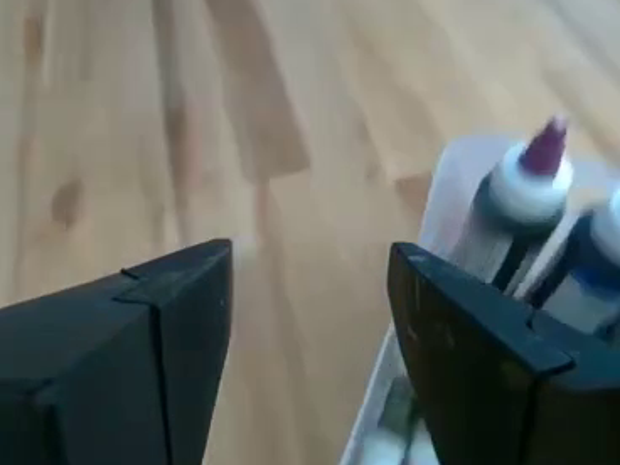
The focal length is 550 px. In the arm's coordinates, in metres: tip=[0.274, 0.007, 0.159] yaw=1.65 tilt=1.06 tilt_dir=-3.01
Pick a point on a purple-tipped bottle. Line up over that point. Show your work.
Purple-tipped bottle: pixel (519, 201)
Going straight down, the gripper lands at: (328, 460)
Gap right in the image ≈ 0.079 m
Gap up in the image ≈ 0.069 m
Image right, in the arm's axes = (cos(yaw), sin(yaw)) = (cos(1.65), sin(1.65)) = (-0.079, 0.997)
Image up, in the arm's axes = (-sin(yaw), cos(yaw)) = (-0.997, -0.079)
Move = gap right × image right + gap up × image up = 0.079 × (-0.079, 0.997) + 0.069 × (-0.997, -0.079) = (-0.075, 0.073) m
New position = tip + move = (0.274, 0.007) + (-0.075, 0.073) = (0.199, 0.080) m
Length of the move = √((-0.075)² + 0.073²) = 0.105 m
Lined up to begin with (within 0.02 m)? 0.105 ≥ 0.02, so no
